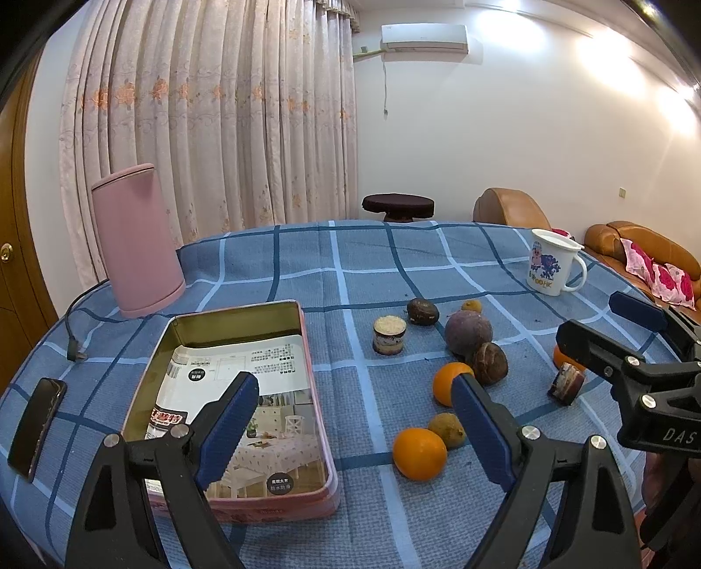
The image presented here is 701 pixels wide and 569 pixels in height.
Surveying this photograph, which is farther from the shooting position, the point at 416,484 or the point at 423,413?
the point at 423,413

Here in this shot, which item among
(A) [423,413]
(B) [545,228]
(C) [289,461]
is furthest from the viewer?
(B) [545,228]

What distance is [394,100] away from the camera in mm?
2038

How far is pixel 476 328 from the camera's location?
0.776 ft

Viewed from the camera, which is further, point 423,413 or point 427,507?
point 423,413

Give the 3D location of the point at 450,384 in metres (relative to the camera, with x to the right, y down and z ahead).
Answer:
(0.076, 0.065, 0.195)

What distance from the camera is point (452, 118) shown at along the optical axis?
1.952 meters

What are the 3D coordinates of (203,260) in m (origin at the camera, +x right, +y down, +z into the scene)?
(-0.277, -0.077, 0.442)

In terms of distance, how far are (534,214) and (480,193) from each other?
1189 millimetres

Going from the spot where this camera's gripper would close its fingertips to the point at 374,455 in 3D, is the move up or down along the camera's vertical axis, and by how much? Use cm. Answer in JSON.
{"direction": "down", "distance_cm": 7.6}

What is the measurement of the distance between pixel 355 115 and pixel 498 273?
243.0 cm

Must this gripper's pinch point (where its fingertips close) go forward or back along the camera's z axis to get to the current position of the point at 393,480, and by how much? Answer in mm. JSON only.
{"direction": "forward", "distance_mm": 22}

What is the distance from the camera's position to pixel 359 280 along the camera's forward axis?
0.407 metres

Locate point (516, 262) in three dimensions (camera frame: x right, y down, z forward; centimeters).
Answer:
(32.7, -7.9, 46.4)

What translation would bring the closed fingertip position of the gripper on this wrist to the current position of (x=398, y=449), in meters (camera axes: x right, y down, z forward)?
(0.030, 0.062, 0.025)

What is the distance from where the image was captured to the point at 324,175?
2.042 meters

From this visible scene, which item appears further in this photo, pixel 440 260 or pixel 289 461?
pixel 440 260

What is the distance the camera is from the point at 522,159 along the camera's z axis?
6.144 ft

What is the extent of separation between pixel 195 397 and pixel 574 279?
61.4cm

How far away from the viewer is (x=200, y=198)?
104.9 cm

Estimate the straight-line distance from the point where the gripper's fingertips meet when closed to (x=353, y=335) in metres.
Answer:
0.165

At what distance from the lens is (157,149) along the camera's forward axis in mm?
716

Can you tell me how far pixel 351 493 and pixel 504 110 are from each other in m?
2.801

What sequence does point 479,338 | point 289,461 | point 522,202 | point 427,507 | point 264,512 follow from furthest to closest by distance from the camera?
point 522,202, point 479,338, point 289,461, point 427,507, point 264,512

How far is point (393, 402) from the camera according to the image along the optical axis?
215 millimetres

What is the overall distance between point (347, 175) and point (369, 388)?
7.923ft

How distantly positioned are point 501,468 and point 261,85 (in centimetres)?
166.3
